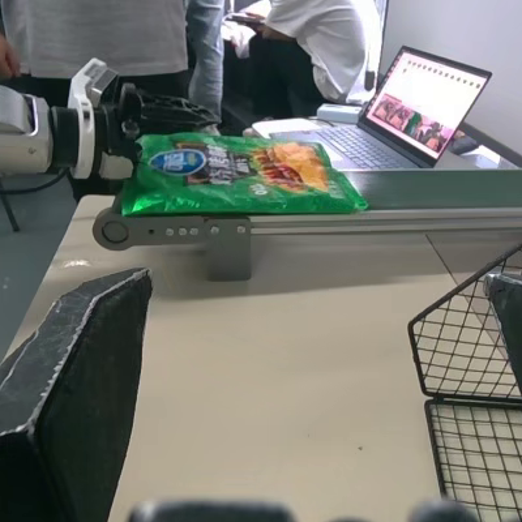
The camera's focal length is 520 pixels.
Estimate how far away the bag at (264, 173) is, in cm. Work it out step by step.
Real size ≈ 21.0 cm
Opposite edges: (134, 175), (338, 172)
Size in pixels = √((338 - 134)² + (175 - 172)²) = 204 px
Depth = focal length · real size / size in pixels = 520 · 21.0 / 204 = 53.5 cm
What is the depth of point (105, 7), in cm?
95.6
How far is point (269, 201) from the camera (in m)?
0.486
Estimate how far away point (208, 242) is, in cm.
48.3
